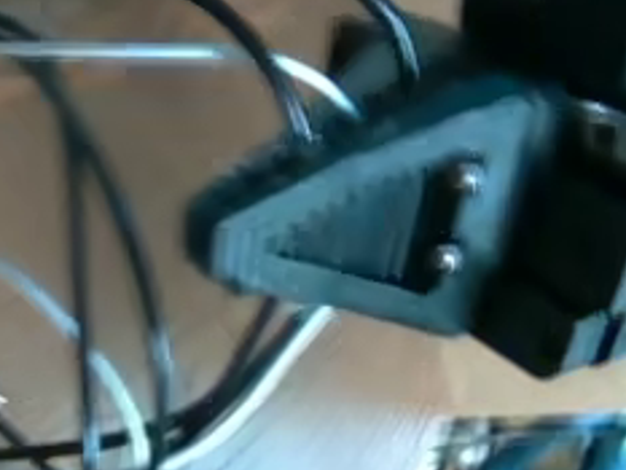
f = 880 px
Which is the more faraway one, the spot at pixel (202, 122) or the spot at pixel (428, 108)?
[A] the spot at pixel (202, 122)
[B] the spot at pixel (428, 108)
[A] the spot at pixel (202, 122)
Taking depth into account, what's the distance between the spot at pixel (428, 108) and the spot at pixel (519, 221)?
[A] 3.7 cm
[B] 1.8 cm
[A] 3.7 cm
how far is the spot at pixel (202, 122) from the spot at pixel (318, 366) in real life
[A] 190.9 cm
[B] 94.5 cm
[C] 23.2 cm
[D] 46.8 cm
[C] 23.2 cm
Judging from the image, how far is the spot at pixel (530, 259) from the spot at pixel (366, 210)?
[A] 9.7 cm
[B] 2.0 cm
[C] 4.4 cm
[C] 4.4 cm
What's the camera depth reading for the spot at pixel (318, 366)?
[A] 154.5 cm
[B] 32.8 cm
[C] 15.1 cm
[D] 71.2 cm
[D] 71.2 cm
